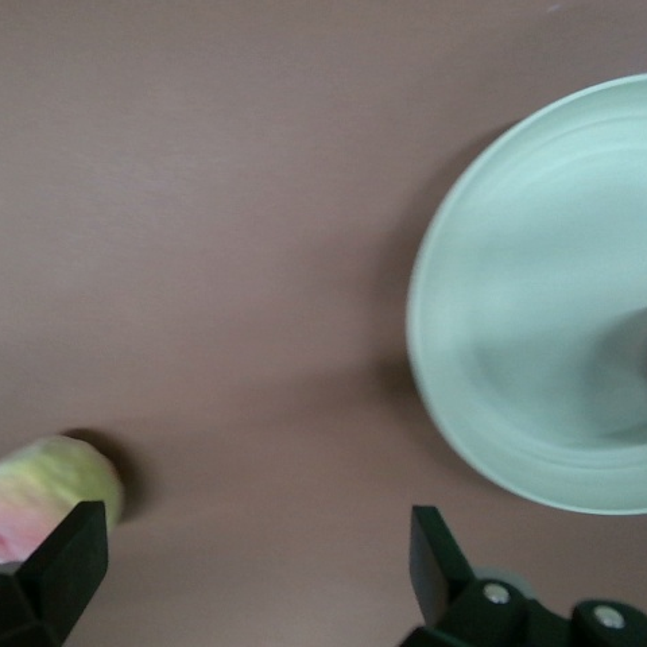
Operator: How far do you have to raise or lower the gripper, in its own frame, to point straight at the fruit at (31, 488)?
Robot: 0.042 m down
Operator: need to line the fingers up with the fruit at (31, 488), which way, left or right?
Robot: Left
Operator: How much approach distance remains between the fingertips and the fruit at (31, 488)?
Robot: Around 0.114 m
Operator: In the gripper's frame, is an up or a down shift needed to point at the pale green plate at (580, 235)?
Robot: Up
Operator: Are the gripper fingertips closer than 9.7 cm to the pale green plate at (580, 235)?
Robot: No
